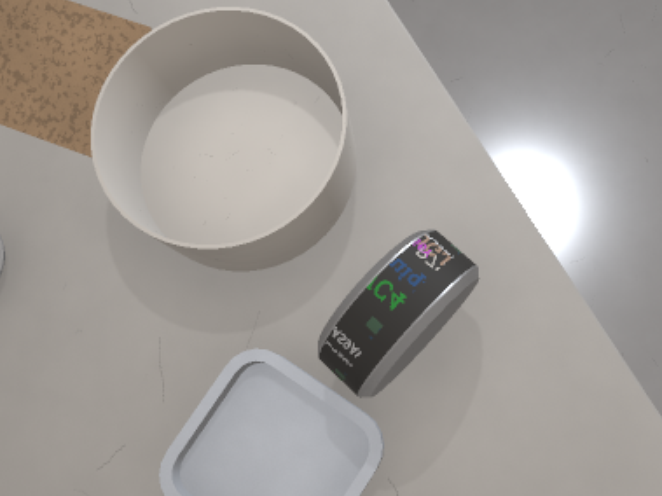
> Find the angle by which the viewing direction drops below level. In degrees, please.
roughly 73°
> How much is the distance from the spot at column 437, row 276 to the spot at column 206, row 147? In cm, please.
roughly 18.1 cm
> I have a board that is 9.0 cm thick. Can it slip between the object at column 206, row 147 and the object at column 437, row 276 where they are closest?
no
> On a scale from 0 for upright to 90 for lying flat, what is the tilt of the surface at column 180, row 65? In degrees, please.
roughly 1°
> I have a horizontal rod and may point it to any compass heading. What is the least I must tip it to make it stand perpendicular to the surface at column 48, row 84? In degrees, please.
roughly 71°
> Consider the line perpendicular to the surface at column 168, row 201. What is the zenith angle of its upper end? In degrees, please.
roughly 0°
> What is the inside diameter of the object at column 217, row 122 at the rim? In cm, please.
roughly 12.8 cm
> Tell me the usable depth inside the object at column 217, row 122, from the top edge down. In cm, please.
roughly 5.2 cm
